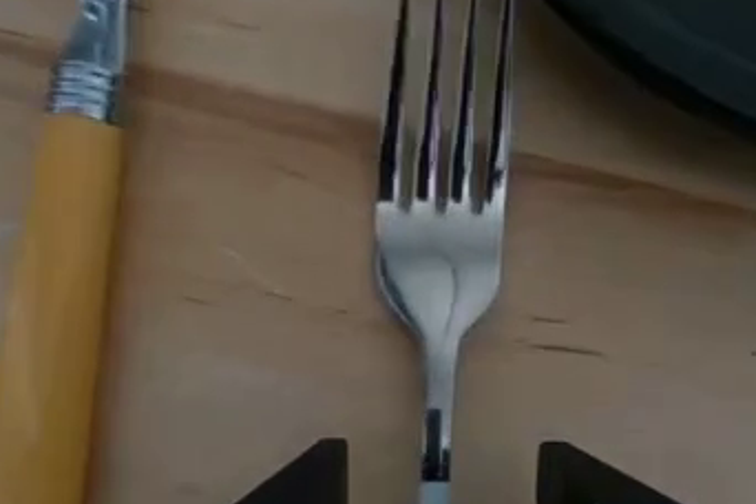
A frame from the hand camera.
<question>you're the gripper. is the fork at 436,217 less than 20 millimeters from your fingertips? True or false?</question>
<answer>False.</answer>
